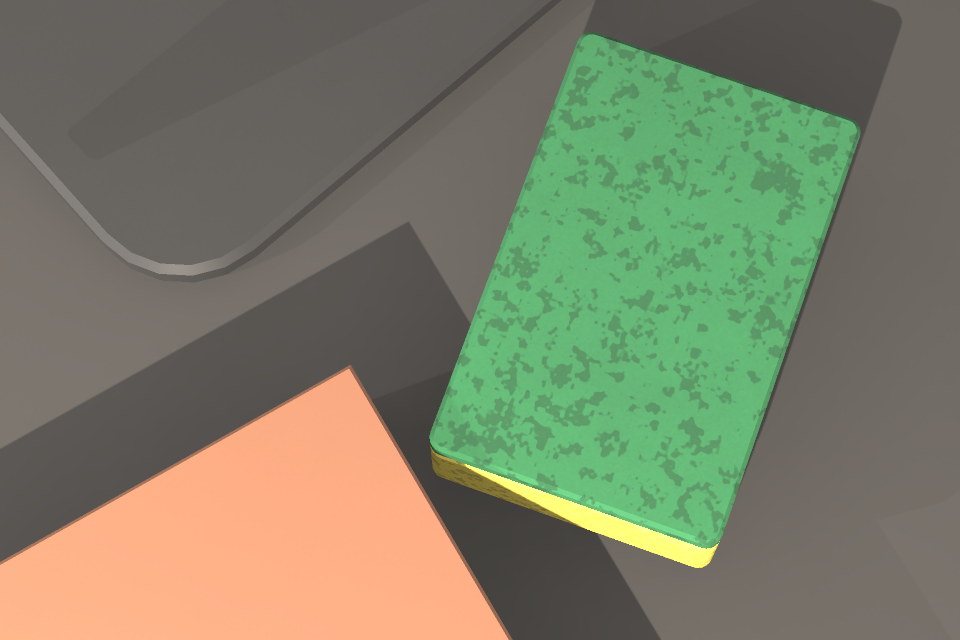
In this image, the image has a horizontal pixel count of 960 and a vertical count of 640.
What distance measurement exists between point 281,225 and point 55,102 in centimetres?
6.3

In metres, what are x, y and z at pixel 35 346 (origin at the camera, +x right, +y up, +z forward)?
(-0.106, -0.006, 0.644)

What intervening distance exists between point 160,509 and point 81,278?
0.261 ft

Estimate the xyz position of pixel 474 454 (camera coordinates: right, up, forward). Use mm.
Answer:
(-1, -30, 604)

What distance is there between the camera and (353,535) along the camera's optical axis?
1.941 feet

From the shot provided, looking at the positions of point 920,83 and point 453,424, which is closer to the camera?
point 453,424

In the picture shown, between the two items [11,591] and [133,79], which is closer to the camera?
[11,591]

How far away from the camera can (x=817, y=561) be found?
0.630 m

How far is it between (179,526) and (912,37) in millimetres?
219

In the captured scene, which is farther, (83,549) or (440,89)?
(440,89)

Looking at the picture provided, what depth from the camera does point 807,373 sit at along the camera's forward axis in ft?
2.104

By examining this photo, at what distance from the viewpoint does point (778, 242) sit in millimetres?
616

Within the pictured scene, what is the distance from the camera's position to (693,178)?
0.620 meters

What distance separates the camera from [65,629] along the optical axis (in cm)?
58.7

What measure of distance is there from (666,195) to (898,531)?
0.316 ft

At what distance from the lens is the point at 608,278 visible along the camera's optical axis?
61.4 centimetres

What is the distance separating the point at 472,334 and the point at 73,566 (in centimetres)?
10.3

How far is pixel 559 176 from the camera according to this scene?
0.621 metres

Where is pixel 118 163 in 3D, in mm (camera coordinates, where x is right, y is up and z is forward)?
(-86, 37, 645)

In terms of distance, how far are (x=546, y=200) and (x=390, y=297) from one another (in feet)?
0.167

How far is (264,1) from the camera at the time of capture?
656 mm
